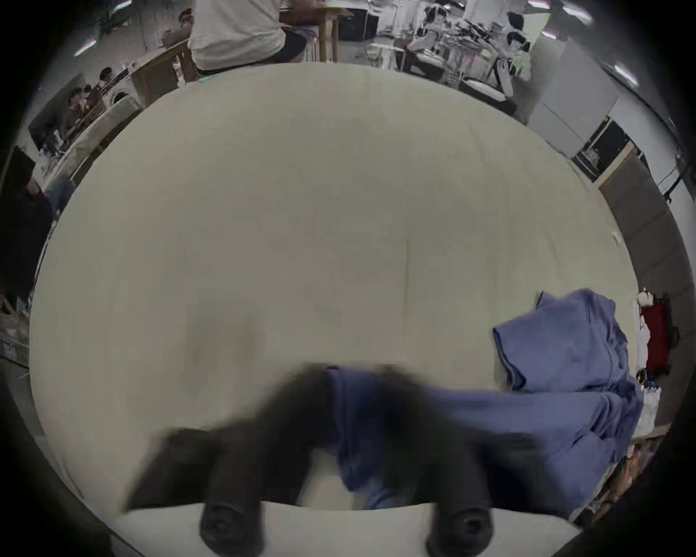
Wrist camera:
How far off is pixel <375, 256> from whoever took this picture? Report lengths in mm. -> Depth: 143 millimetres.
please estimate depth for pixel <297, 136>
Report lengths in mm. -> Somewhere near 195 millimetres.
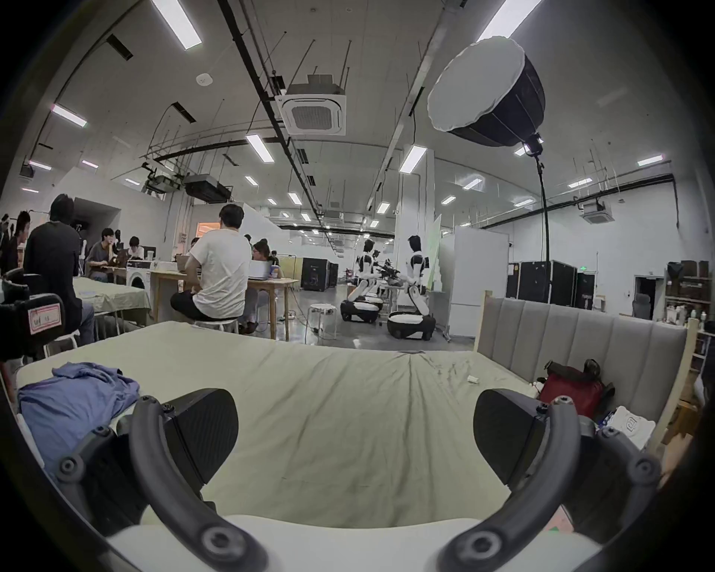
How far off is pixel <408, 227> from whoever took this picture? Report lengths in mm. -> Depth: 5952 millimetres.
please estimate depth for pixel <393, 384>
Report lengths in mm. -> Somewhere near 736 millimetres.
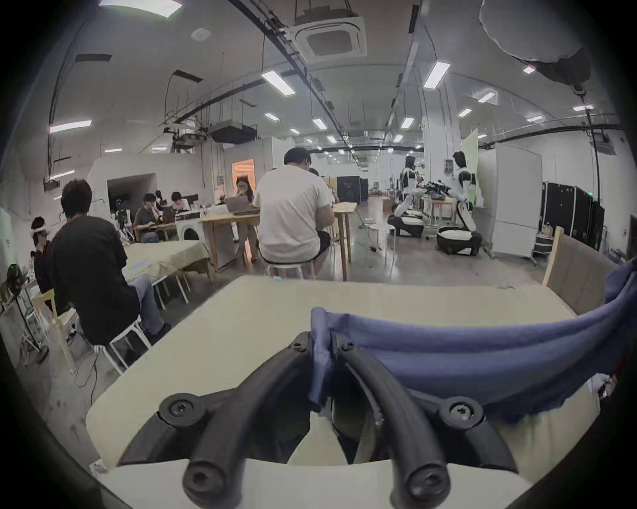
How far off is pixel <362, 140> from whoever took this picture? Report lengths in mm. -> Depth: 6962 millimetres.
please estimate depth for pixel <203, 268>
Report lengths in mm. -> Somewhere near 1751 millimetres.
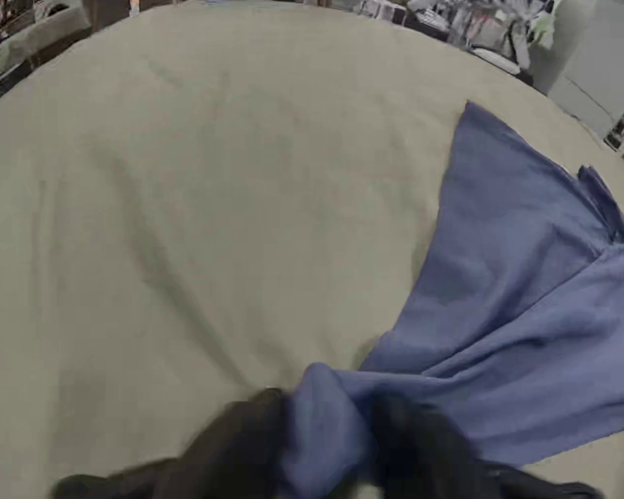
How far off is pixel <389, 148> from whoever took this picture? Report lengths in mm. -> Depth: 217 millimetres.
please estimate depth for pixel <537, 109>
Report lengths in mm. -> Somewhere near 472 millimetres.
